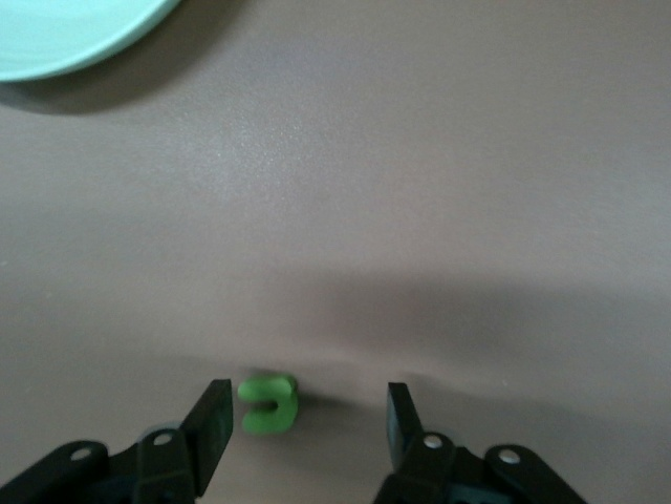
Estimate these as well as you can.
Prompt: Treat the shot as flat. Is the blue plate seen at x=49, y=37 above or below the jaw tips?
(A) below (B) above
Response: (B)

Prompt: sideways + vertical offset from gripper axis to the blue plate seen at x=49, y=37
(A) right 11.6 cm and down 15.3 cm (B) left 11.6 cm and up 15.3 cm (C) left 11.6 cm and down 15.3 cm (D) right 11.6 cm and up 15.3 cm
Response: (B)

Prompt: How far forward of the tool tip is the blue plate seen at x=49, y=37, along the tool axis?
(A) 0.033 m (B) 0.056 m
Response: (A)

